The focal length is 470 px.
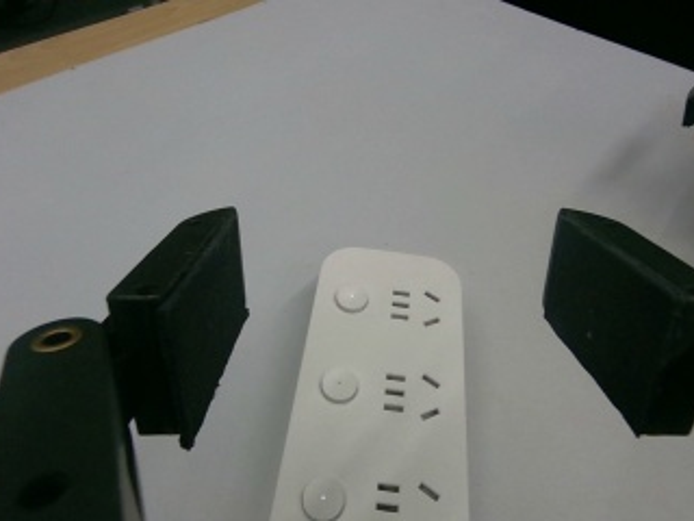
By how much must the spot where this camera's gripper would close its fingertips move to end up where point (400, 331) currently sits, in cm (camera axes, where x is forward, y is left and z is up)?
(9.4, -1.0, -2.9)

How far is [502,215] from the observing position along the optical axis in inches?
11.74

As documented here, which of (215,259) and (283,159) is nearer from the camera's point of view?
(215,259)

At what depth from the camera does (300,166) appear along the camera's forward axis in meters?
0.320

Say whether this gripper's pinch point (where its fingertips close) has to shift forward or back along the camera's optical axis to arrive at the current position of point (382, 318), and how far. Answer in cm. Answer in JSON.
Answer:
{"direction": "forward", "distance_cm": 9.8}

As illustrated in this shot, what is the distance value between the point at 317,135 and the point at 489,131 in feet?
0.428

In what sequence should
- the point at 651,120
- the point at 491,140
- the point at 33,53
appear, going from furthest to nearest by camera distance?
1. the point at 33,53
2. the point at 651,120
3. the point at 491,140

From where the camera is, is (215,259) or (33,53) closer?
(215,259)

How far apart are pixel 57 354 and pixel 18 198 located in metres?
0.276

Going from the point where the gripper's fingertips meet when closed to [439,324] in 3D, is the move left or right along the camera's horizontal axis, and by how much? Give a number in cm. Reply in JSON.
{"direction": "right", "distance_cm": 2.8}

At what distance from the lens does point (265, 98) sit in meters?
0.370

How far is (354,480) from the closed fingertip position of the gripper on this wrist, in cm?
9.4

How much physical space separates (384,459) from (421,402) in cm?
2.7

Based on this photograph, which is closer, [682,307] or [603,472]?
[682,307]

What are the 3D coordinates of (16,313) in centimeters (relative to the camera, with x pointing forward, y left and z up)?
(23.8, 16.4, -2.7)

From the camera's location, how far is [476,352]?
23.4cm

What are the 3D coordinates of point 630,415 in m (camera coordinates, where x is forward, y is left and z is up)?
(0.081, -0.050, -0.027)

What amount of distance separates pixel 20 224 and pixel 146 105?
131 millimetres

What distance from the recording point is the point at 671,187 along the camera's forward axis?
1.058ft

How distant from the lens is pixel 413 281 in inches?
8.77

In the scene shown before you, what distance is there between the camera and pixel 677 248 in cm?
28.6

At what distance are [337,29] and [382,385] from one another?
1.237 feet

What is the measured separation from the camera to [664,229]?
296mm

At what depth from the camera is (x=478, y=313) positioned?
0.250m

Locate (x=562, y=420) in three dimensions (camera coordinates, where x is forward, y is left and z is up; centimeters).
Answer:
(21.4, -10.0, -7.4)

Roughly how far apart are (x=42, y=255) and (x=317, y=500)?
20.5cm

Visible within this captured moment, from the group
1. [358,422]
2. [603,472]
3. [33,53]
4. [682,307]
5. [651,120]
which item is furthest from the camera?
[33,53]
